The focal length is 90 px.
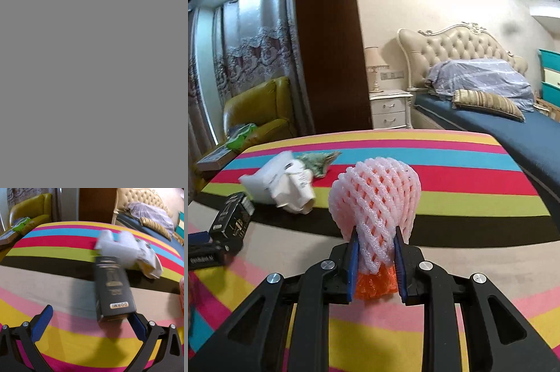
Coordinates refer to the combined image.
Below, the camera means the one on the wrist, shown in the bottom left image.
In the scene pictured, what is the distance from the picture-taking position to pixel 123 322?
0.346ft

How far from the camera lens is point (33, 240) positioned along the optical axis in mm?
222

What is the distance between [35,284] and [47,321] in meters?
0.078

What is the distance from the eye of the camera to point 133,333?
9.5 centimetres

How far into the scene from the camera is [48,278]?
0.139 metres

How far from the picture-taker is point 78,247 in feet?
0.640

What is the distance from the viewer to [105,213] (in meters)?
0.518

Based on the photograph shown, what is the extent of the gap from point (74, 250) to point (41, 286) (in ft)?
0.353

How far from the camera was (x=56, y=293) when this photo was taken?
4.91 inches

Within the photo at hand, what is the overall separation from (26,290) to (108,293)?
138 mm

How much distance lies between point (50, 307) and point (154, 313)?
0.163 meters

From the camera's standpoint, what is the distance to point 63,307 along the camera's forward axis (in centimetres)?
11.3

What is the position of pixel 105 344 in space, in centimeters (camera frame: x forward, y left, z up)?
(8.7, -1.7, -8.2)

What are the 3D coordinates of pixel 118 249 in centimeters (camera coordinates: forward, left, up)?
(12.7, -4.2, 4.7)

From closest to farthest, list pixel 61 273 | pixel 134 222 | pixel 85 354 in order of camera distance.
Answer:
pixel 85 354
pixel 61 273
pixel 134 222

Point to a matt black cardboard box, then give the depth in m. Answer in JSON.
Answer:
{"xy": [112, 287], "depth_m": 0.096}

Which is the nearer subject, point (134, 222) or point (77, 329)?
point (77, 329)

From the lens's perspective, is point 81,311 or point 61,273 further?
point 61,273

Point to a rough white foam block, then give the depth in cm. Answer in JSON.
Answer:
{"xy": [115, 247], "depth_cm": 12.6}
